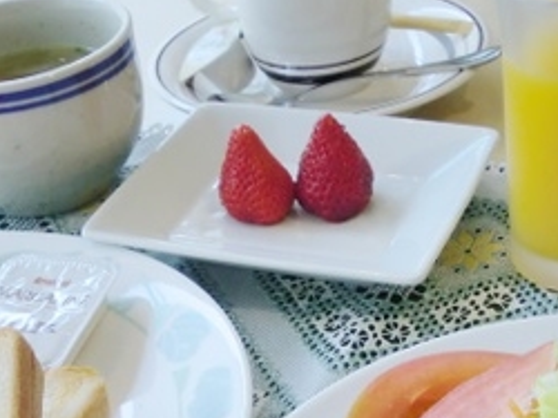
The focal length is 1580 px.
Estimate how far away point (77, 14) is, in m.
0.612
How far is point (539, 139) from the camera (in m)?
0.513
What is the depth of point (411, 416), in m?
0.463
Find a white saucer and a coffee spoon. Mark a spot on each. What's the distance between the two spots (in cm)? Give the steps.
White saucer: at (369, 90), depth ≈ 65.0 cm
Coffee spoon: at (264, 90), depth ≈ 66.6 cm
Difference across the image ≈ 4.3 cm
Depth difference = 66.6 − 65.0 = 1.6 cm
Straight-line distance = √(difference across the image² + depth difference²) = √(4.3² + 1.6²) = 4.6 cm
